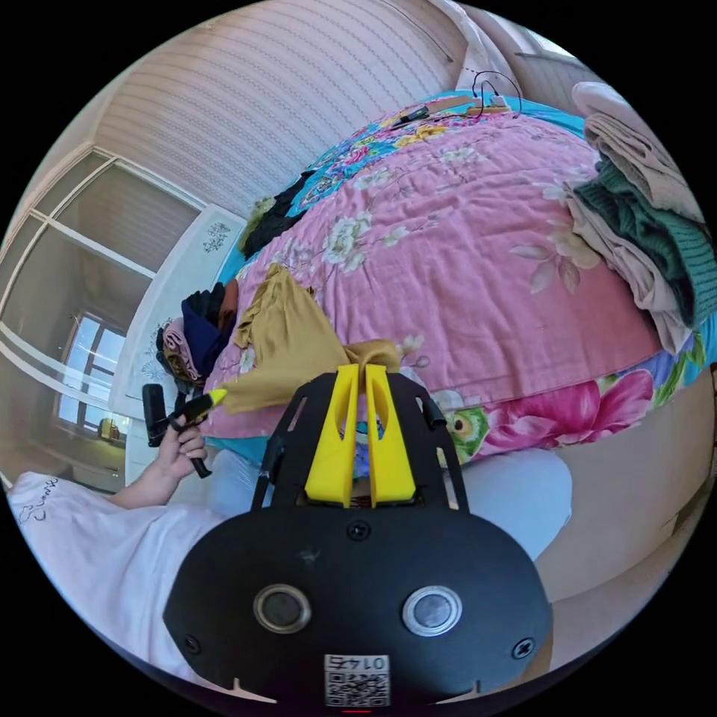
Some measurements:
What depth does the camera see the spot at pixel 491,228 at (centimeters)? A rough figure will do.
About 23 cm.
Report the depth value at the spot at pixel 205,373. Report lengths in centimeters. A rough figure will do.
About 71 cm.
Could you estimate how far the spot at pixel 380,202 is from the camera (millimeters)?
About 414 mm.
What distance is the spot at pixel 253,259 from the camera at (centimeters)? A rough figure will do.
About 91 cm.
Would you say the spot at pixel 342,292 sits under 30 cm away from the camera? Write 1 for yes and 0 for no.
0
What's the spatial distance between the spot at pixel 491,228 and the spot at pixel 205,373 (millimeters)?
About 970 mm.
